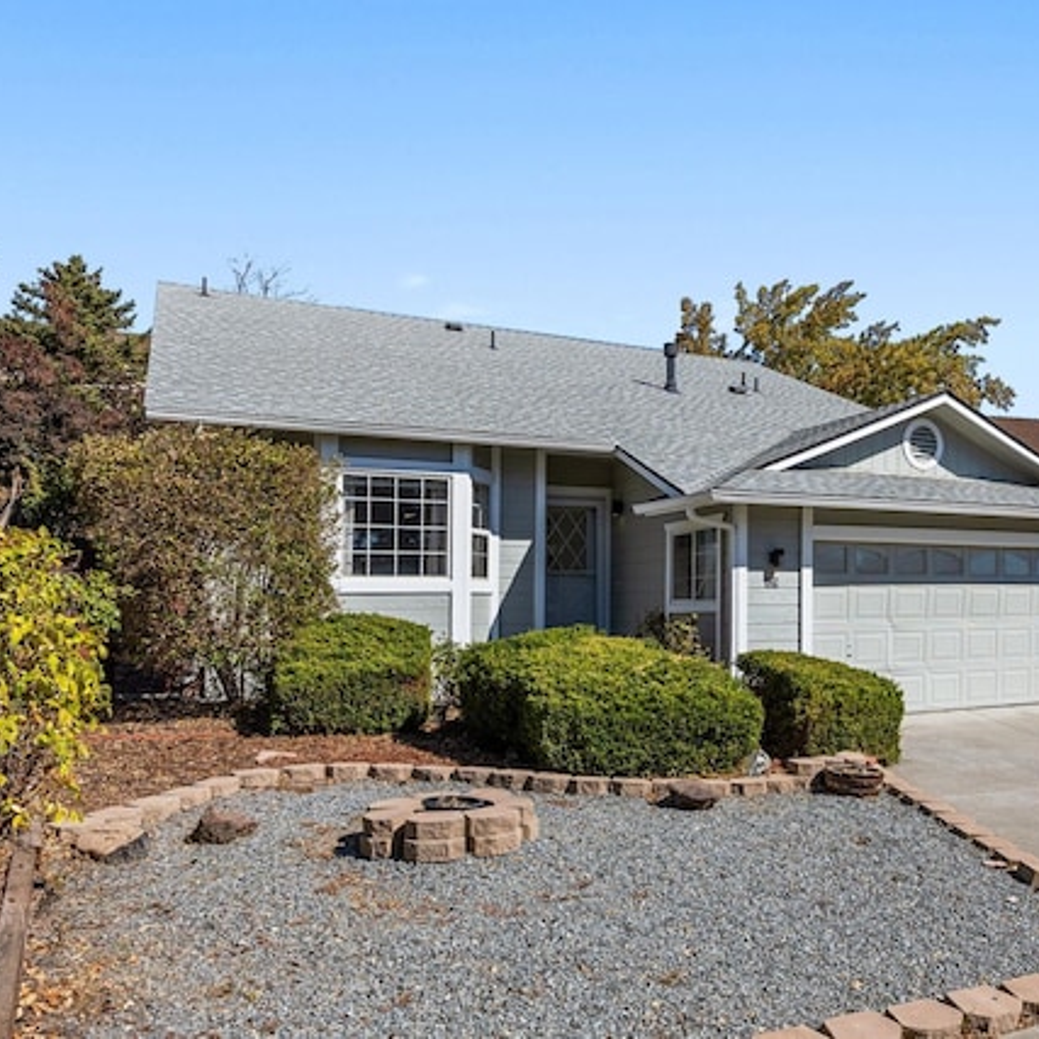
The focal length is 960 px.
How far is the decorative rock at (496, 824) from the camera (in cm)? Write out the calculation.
Endpoints: (467, 822), (520, 822)
Actual size ≈ 30.8 cm
Size in the image = 520 − 467 = 53 px
Depth = focal length × actual size / size in the image = 960 × 30.8 / 53 = 557.9 cm
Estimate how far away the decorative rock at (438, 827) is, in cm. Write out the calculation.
Endpoints: (405, 826), (465, 826)
Actual size ≈ 33.5 cm
Size in the image = 465 − 405 = 60 px
Depth = focal length × actual size / size in the image = 960 × 33.5 / 60 = 536.0 cm
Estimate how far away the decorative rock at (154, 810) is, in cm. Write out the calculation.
Endpoints: (140, 815), (180, 800)
Actual size ≈ 27.4 cm
Size in the image = √((180 − 140)² + (815 − 800)²) = 43 px
Depth = focal length × actual size / size in the image = 960 × 27.4 / 43 = 611.7 cm
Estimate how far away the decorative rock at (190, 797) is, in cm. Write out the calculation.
Endpoints: (162, 793), (212, 797)
Actual size ≈ 34.2 cm
Size in the image = √((212 − 162)² + (797 − 793)²) = 50 px
Depth = focal length × actual size / size in the image = 960 × 34.2 / 50 = 656.6 cm
